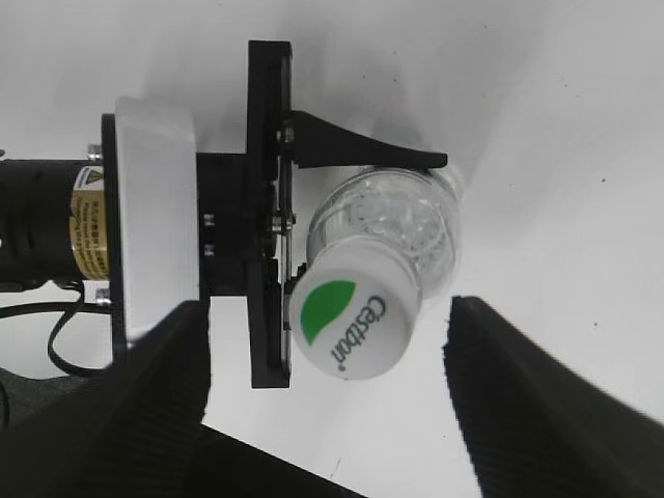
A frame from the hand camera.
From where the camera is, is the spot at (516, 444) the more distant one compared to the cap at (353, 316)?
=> No.
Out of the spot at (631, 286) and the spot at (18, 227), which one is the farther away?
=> The spot at (631, 286).
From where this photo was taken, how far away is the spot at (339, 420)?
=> Around 0.335 meters.
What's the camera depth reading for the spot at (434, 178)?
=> Around 0.222 meters.
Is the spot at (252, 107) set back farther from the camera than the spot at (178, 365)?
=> Yes.
